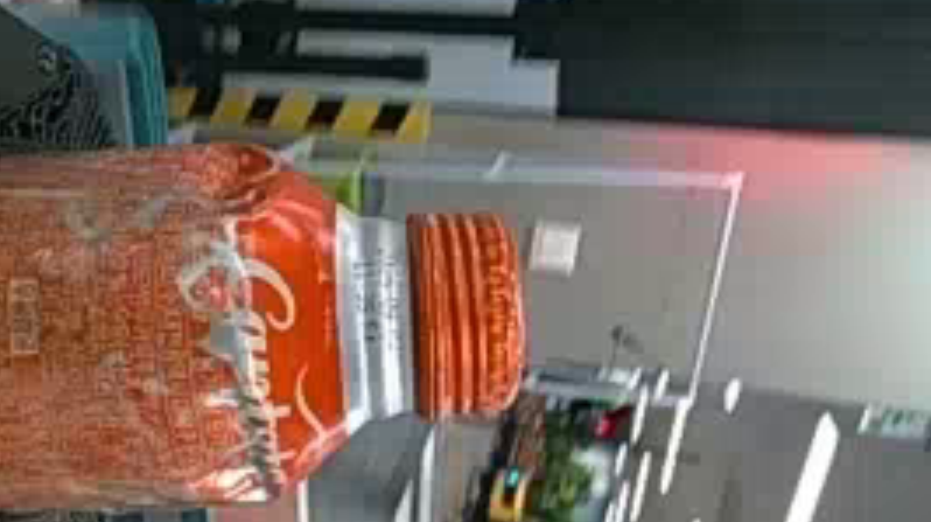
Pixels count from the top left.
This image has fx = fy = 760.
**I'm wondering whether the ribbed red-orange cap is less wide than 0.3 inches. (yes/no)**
no

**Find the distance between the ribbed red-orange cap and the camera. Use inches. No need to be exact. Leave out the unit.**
5

